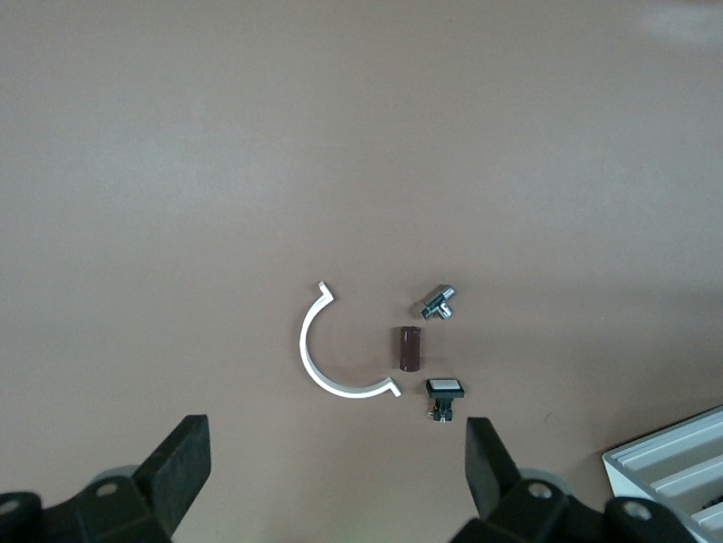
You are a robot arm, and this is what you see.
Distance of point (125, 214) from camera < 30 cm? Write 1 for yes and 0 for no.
0
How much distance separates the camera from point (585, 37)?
Approx. 61.4 cm
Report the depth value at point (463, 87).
Approx. 61.0 cm
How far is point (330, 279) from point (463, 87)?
Approx. 32.9 cm
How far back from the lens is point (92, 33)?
Approx. 56.5 cm
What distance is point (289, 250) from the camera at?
Approx. 62.1 cm
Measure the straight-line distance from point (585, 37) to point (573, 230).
Approx. 27.1 cm
